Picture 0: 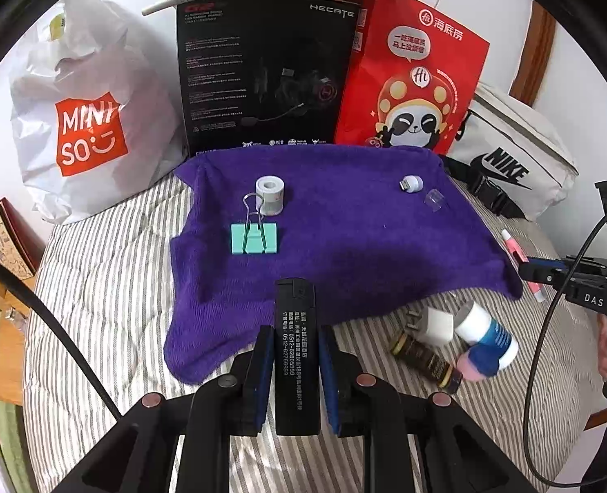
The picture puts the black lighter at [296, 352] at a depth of 10.8 cm.
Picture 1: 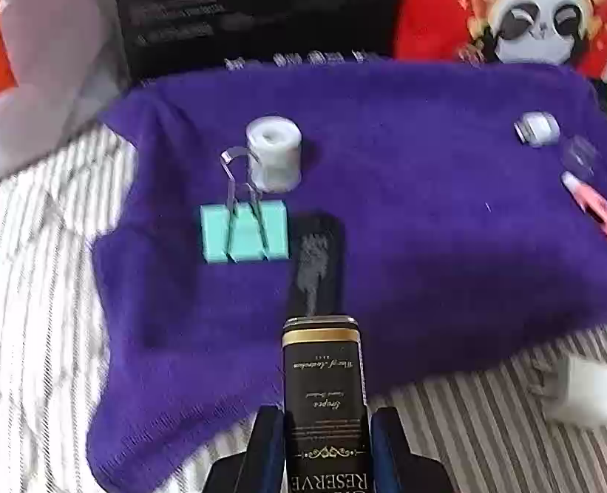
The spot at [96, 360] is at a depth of 19.8 cm.
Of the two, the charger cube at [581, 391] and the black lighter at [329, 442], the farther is the charger cube.
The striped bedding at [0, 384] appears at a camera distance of 18.6 cm.
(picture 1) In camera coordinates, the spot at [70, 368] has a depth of 19.4 cm.
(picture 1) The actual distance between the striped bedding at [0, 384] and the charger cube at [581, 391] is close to 27.9 cm.
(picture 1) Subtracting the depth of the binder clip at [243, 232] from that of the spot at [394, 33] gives 10.7 cm.
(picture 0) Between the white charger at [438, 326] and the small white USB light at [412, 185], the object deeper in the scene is the small white USB light.
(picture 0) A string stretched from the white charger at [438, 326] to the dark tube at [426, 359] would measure 3.0 cm.
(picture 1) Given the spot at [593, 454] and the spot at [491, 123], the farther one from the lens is the spot at [491, 123].
